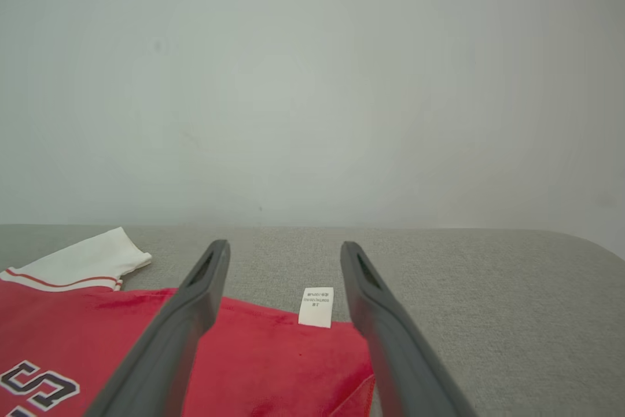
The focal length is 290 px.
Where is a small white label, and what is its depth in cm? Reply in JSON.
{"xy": [316, 304], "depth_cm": 24.9}
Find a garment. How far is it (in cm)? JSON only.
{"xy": [28, 337], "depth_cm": 23.1}
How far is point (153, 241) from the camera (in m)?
0.374
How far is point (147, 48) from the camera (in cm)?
51.7
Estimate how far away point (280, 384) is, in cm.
18.8
